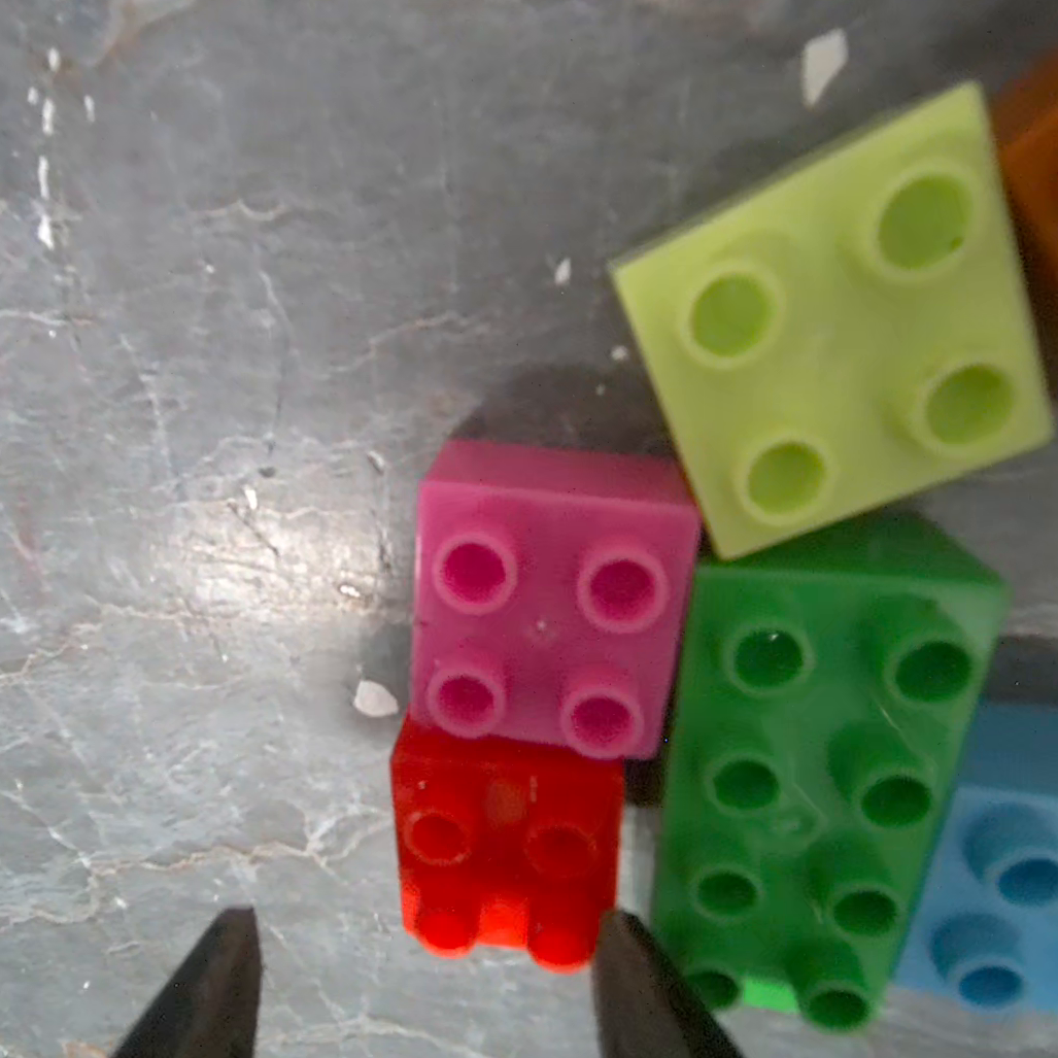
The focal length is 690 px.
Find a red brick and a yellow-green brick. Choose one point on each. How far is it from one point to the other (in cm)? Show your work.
Red brick: at (504, 849), depth ≈ 9.5 cm
Yellow-green brick: at (834, 314), depth ≈ 6.5 cm
Gap across the image ≈ 6.5 cm
Depth gap = 9.5 − 6.5 = 3.0 cm
Distance = √(gap across the image² + depth gap²) = √(6.5² + 3.0²) = 7.2 cm
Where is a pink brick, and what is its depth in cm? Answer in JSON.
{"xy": [548, 596], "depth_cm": 8.1}
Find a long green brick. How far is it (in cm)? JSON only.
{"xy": [820, 775], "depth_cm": 8.2}
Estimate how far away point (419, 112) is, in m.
0.083
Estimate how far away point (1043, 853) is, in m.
0.077
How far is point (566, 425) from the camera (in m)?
0.093
